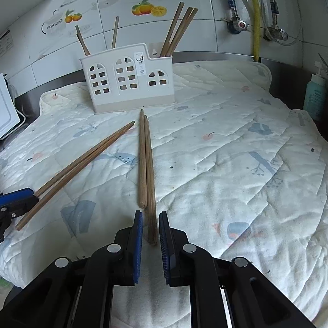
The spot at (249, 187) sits 152 millimeters from the camera.
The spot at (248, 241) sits 109 millimeters from the camera.
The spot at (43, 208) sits 152 millimeters from the camera.
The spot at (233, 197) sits 146 millimeters from the camera.
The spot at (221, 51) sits 403 millimeters from the camera.
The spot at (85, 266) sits 64 millimeters from the camera.
